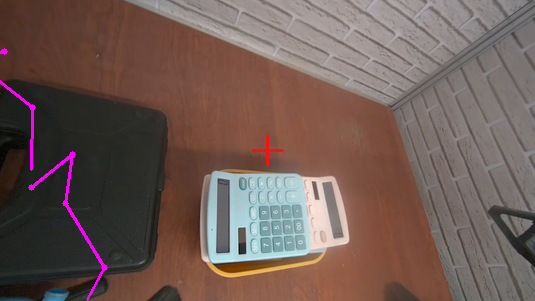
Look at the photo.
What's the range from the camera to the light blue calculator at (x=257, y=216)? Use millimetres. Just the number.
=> 324
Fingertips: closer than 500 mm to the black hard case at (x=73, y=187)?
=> yes
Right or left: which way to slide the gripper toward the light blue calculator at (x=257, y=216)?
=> left
